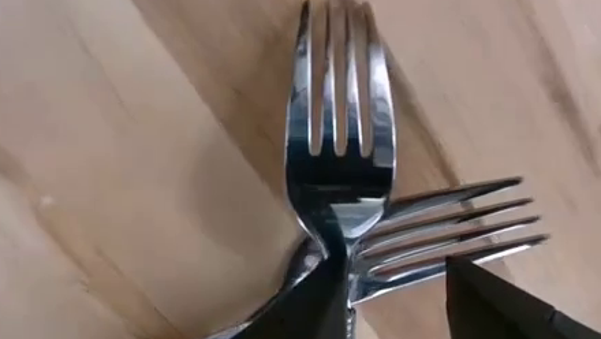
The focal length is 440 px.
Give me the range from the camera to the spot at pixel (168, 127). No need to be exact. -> 11 centimetres
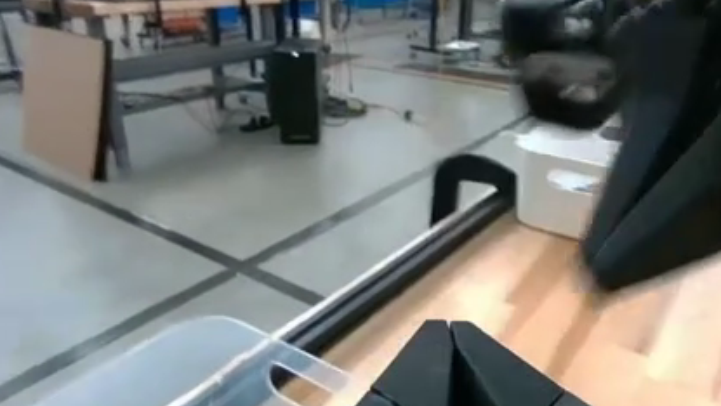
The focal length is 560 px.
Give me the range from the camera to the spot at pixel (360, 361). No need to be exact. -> 37 centimetres
